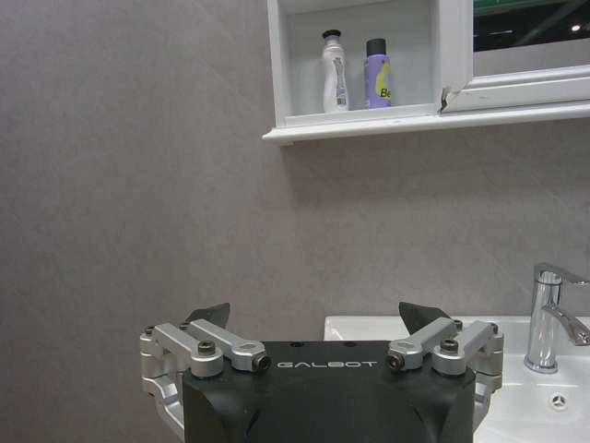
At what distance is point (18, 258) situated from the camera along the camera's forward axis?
904 millimetres

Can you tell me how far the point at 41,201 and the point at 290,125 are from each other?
0.662m

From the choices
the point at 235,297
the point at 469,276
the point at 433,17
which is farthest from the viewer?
the point at 235,297

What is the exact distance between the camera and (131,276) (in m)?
0.848

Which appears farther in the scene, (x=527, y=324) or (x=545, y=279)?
(x=527, y=324)

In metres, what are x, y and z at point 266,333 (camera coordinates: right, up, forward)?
(-0.066, -0.238, 0.807)

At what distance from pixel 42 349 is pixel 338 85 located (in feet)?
3.227

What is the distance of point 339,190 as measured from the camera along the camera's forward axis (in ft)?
2.372

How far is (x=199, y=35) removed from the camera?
28.69 inches

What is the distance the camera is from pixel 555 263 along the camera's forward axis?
0.673m

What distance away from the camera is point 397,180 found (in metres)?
0.699

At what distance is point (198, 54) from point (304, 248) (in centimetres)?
45.5

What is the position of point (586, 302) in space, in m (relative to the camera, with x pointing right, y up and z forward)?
(0.549, -0.142, 0.675)

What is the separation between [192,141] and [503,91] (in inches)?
22.94

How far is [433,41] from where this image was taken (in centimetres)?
62.3

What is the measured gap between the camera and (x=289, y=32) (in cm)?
69.2

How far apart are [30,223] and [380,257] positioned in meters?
0.841

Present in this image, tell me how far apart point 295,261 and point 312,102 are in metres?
0.324

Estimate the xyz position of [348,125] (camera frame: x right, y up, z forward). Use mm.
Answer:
(86, 167, 588)

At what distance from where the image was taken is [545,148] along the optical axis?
644 millimetres

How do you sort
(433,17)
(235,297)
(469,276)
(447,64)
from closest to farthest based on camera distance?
1. (447,64)
2. (433,17)
3. (469,276)
4. (235,297)

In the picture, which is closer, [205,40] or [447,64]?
[447,64]

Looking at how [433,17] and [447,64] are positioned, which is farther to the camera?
[433,17]
